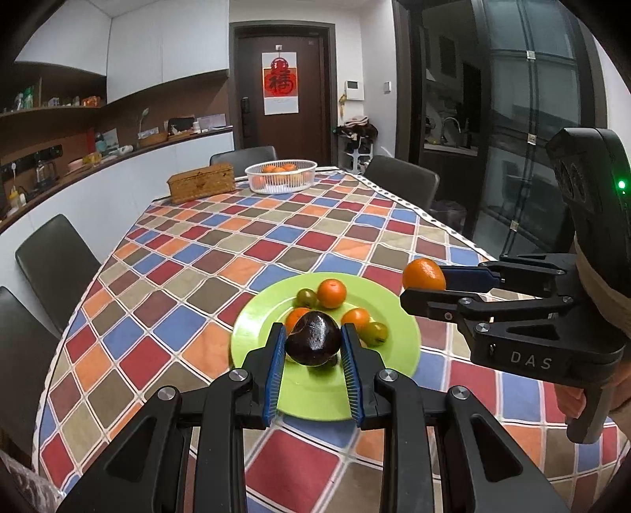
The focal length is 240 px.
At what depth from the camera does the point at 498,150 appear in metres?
0.961

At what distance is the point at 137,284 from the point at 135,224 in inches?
16.94

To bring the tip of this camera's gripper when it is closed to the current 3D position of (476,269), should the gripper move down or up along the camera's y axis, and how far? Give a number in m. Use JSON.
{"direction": "up", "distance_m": 0.034}

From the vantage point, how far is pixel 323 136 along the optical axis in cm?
224.4

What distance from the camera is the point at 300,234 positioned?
523mm

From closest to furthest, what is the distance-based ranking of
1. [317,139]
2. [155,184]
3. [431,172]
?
[431,172] < [155,184] < [317,139]

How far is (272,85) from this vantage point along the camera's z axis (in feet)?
5.947

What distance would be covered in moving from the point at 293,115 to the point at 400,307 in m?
2.354

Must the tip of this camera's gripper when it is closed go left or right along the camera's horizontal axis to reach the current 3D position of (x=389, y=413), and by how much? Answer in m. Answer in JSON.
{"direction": "right", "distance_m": 0.025}

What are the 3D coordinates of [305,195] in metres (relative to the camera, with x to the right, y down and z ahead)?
(-0.026, -0.237, 0.763)

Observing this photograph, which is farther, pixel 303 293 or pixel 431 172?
pixel 431 172

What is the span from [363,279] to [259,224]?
33.0 cm

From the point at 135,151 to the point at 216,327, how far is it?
1.984m

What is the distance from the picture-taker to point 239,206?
702mm

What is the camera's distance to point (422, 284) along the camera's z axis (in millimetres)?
149

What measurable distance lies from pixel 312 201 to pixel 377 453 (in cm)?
64.7

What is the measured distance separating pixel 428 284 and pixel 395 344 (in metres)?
0.140

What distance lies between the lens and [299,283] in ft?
1.156

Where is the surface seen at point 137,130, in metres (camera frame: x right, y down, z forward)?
(-1.533, -1.204, 1.437)

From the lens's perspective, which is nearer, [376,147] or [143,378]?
[143,378]

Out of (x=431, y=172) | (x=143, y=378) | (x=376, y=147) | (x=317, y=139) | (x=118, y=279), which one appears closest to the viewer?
(x=143, y=378)

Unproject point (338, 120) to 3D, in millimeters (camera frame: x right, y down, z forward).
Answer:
(251, -1430, 2032)

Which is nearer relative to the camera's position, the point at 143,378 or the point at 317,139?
the point at 143,378

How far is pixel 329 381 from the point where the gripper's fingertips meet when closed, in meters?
0.136

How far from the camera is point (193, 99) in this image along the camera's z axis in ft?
4.929

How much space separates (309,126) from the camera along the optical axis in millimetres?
2158

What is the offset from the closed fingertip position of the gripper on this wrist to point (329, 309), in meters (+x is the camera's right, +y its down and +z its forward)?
(0.023, 0.020, 0.195)
